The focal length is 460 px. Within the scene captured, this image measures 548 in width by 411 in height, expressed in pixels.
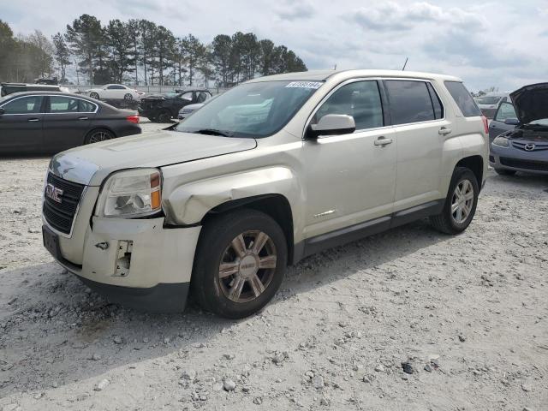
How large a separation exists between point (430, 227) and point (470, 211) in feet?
1.63

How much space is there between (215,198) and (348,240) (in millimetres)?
1523

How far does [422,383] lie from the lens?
268 cm

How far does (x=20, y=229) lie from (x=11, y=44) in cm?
6408

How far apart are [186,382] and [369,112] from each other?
2783mm

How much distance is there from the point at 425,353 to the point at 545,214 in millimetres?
4614

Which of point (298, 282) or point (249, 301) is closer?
point (249, 301)

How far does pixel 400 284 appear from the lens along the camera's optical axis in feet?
13.3

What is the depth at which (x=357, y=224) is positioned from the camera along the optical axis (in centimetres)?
409

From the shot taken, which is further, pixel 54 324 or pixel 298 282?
pixel 298 282

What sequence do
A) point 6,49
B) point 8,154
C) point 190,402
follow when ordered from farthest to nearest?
point 6,49
point 8,154
point 190,402

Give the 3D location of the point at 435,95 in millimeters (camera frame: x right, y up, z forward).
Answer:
(1746, 1190, 4988)

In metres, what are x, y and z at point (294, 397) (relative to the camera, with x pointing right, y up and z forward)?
(0.11, -1.06, 2.55)

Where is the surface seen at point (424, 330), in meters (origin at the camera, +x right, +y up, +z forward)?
(1.06, -0.89, 3.27)

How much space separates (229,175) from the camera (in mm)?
3117

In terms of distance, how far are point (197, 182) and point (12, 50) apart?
6681 cm

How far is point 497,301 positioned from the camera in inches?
147

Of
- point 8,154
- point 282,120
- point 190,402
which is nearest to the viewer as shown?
point 190,402

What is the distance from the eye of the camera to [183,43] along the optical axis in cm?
7006

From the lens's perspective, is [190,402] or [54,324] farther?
[54,324]

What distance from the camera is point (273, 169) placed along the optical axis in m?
3.35

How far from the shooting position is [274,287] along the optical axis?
138 inches

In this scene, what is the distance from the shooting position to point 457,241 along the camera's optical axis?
5.24 metres
